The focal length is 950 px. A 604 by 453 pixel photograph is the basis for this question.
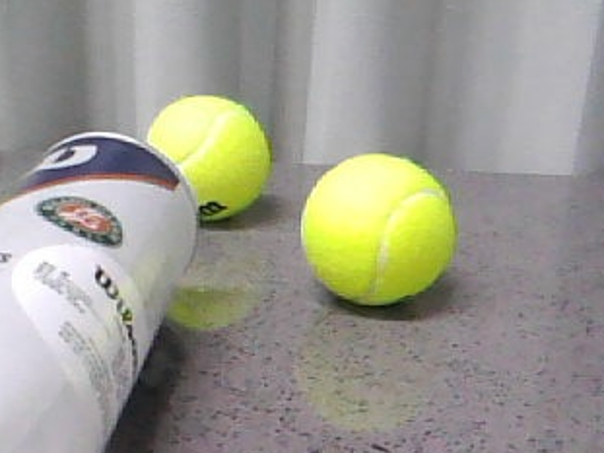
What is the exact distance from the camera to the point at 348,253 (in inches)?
15.88

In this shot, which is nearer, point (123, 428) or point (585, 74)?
point (123, 428)

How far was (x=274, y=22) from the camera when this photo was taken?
0.663m

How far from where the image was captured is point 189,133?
0.509 metres

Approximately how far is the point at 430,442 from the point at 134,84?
16.41 inches

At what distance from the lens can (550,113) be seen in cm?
66.3

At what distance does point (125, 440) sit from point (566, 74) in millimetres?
448

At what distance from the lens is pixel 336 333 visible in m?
0.401

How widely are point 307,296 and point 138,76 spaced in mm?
284

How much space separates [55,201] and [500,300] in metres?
0.225

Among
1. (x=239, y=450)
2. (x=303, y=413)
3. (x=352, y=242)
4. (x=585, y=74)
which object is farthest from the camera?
(x=585, y=74)

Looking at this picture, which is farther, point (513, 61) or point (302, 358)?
point (513, 61)

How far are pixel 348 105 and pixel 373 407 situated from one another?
34.9cm

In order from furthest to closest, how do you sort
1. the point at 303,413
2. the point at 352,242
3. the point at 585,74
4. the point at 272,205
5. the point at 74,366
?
the point at 585,74 → the point at 272,205 → the point at 352,242 → the point at 303,413 → the point at 74,366

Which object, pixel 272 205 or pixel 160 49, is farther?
pixel 160 49

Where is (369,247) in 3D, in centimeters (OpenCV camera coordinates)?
(2.8, 0.9, 40.0)

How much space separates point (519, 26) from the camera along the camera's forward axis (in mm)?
651

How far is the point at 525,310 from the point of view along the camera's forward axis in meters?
0.439

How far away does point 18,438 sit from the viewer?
0.691 ft

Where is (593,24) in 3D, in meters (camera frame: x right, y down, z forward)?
(0.188, -0.130, 0.635)

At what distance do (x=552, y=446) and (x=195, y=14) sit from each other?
41.2cm

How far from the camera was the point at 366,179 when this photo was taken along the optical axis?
0.412m

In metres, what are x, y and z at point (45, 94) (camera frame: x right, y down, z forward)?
(-0.177, -0.091, 0.666)
